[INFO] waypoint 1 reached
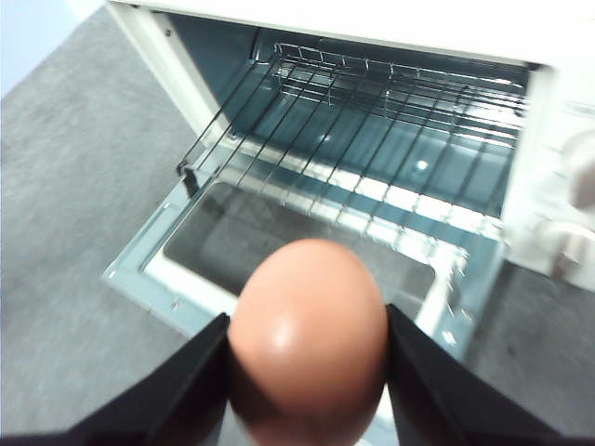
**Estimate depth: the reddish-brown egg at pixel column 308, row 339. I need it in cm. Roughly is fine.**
9

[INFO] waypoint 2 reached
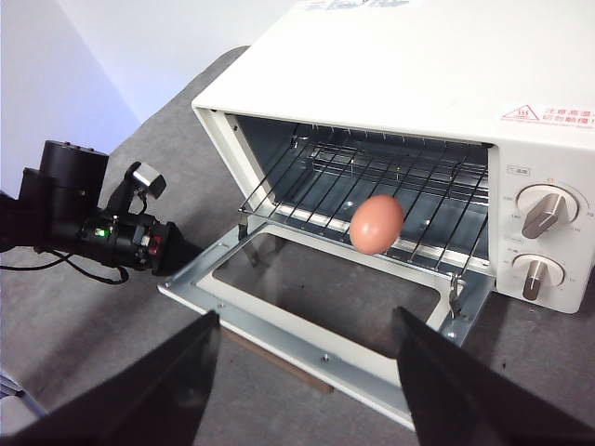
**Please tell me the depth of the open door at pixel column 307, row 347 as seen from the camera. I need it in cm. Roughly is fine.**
36

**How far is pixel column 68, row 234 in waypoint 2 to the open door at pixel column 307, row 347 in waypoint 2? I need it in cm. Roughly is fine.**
28

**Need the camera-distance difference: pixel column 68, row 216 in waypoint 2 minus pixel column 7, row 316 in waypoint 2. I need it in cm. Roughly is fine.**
-17

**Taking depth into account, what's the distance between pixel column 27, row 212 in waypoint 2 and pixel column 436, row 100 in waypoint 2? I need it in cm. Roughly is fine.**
39

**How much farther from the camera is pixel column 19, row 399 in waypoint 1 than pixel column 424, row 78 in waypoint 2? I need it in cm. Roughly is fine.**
5

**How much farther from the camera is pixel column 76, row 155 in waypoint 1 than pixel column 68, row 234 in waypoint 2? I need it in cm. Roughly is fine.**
9

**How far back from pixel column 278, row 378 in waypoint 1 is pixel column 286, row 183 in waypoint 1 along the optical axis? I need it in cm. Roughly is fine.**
31

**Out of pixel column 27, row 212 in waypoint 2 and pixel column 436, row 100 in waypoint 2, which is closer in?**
pixel column 436, row 100 in waypoint 2

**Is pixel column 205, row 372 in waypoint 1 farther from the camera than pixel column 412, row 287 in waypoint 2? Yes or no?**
no

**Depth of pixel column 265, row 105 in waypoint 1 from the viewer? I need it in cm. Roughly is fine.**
44

